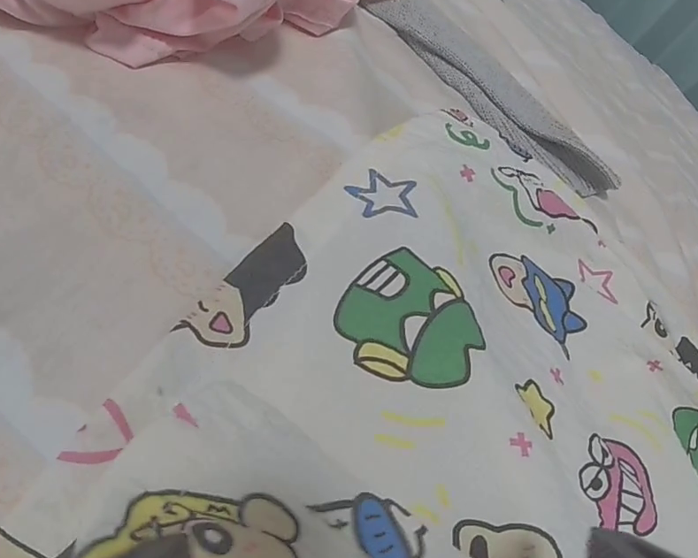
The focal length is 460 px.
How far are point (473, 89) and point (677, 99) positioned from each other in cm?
77.9

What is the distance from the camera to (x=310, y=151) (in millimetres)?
188

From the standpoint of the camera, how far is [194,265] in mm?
140

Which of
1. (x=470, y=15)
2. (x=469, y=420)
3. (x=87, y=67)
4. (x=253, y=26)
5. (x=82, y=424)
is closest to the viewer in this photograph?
(x=82, y=424)

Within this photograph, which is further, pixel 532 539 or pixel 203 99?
pixel 203 99

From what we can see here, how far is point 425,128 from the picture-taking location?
197 mm

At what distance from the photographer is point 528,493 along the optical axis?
4.68 inches

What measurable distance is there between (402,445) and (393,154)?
113mm

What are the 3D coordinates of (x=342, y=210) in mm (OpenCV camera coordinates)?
(-2, -24, 162)

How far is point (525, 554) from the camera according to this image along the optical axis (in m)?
0.11

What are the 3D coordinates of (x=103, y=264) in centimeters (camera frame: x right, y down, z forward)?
(-7.3, -0.5, 12.8)

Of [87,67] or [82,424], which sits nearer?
[82,424]

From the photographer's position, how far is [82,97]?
0.16 metres

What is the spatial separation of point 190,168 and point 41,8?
105mm

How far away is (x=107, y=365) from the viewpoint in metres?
0.11

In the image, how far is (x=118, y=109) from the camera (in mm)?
164

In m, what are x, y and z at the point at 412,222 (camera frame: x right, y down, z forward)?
(0.022, -0.020, 0.158)

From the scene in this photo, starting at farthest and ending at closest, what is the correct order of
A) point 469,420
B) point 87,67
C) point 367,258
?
point 87,67 → point 367,258 → point 469,420

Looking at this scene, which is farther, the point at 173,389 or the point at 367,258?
the point at 367,258

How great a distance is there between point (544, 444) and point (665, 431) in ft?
0.30

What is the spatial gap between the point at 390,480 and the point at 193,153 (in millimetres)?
132

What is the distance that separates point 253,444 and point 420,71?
252 mm

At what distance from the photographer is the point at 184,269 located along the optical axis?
138 mm
